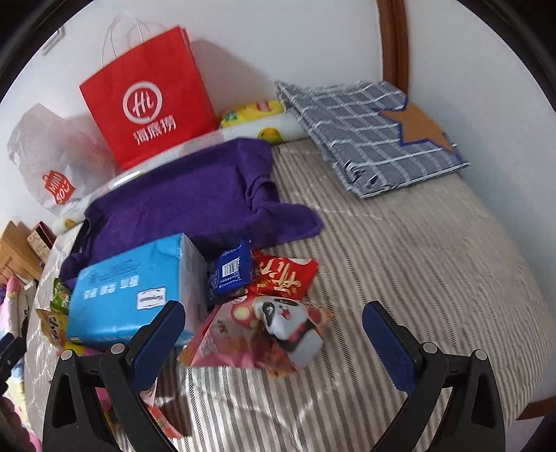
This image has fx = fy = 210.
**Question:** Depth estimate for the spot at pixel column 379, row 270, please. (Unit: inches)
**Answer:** Approximately 7.1 inches.

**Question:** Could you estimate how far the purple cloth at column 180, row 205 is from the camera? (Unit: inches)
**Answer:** Roughly 11.2 inches.

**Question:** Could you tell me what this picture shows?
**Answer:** A dark gripper reaches over a wood-grain table cluttered with snack packets, a blue and white box, folded cloths and shopping bags.

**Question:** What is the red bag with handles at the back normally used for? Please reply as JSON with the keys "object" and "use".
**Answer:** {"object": "red bag with handles", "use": "carrying shopping or other items"}

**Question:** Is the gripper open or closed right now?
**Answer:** It's open.

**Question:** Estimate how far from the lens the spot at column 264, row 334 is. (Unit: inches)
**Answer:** 4.6 inches.

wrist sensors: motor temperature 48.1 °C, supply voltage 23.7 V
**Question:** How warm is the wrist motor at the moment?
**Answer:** 48.1 °C

